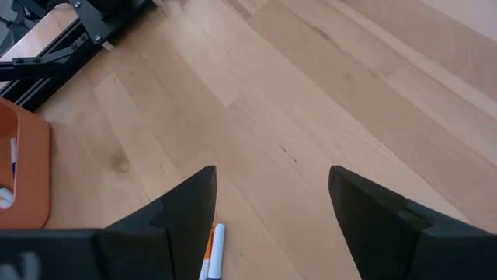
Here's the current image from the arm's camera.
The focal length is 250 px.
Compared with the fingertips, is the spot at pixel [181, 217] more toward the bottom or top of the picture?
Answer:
bottom
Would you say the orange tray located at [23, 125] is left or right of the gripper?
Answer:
left
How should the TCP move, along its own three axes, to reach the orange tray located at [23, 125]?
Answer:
left: 32.0 cm; down: 4.7 cm; forward: 23.3 cm
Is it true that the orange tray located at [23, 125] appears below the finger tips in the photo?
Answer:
no
